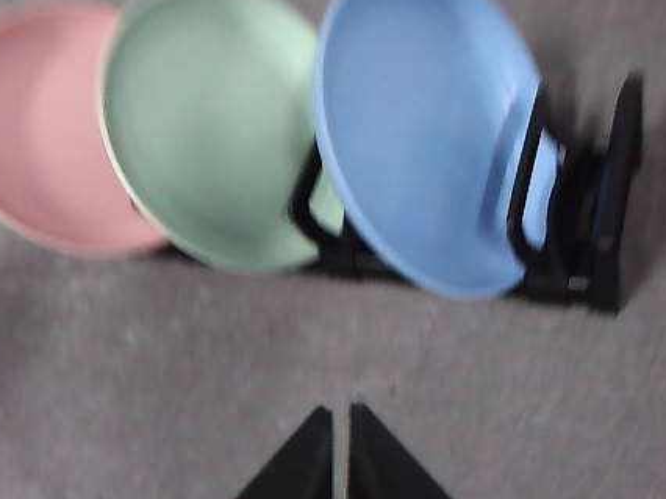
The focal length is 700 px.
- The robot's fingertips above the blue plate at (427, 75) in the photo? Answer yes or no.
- no
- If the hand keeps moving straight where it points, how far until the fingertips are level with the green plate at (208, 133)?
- ~0.362 meters
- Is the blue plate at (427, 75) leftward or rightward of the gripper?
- right
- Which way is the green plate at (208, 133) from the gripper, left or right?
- left
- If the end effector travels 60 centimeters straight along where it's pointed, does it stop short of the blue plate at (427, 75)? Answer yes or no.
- no
